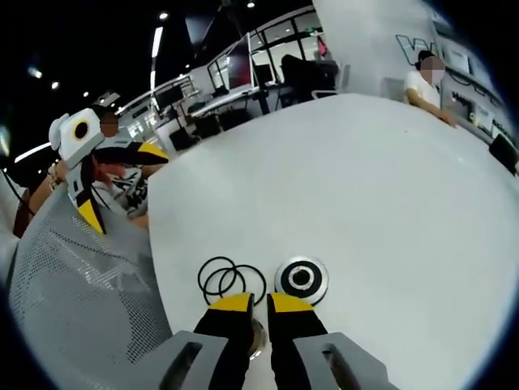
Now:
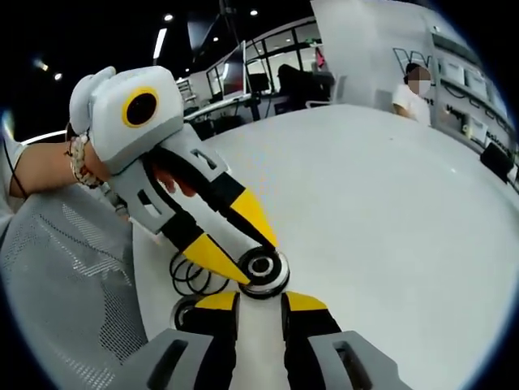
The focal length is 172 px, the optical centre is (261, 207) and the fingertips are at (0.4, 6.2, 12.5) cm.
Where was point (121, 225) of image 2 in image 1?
[133, 229]
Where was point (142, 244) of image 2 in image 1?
[164, 254]
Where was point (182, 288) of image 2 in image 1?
[213, 299]
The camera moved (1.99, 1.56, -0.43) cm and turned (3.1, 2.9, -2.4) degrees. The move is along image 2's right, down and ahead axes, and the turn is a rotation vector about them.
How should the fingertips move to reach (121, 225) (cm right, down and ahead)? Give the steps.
Same point in image 1: (133, 229)
Lens distortion: too large to triangulate
Estimated depth: about 22.6 cm
Right of the camera: about -24.5 cm
Down from the camera: about 3.2 cm
From the fingertips = (right, down, depth) - fingertips = (-24.5, 3.2, 22.6) - (0.4, 6.2, 12.5) = (-24.9, -3.0, 10.1) cm
Between the fingers? no
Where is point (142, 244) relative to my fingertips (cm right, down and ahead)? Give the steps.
Same point in image 1: (164, 254)
Lens distortion: too large to triangulate
Estimated depth: about 19.2 cm
Right of the camera: about -16.4 cm
Down from the camera: about 5.2 cm
From the fingertips = (right, down, depth) - fingertips = (-16.4, 5.2, 19.2) - (0.4, 6.2, 12.5) = (-16.8, -1.0, 6.7) cm
Between the fingers? no
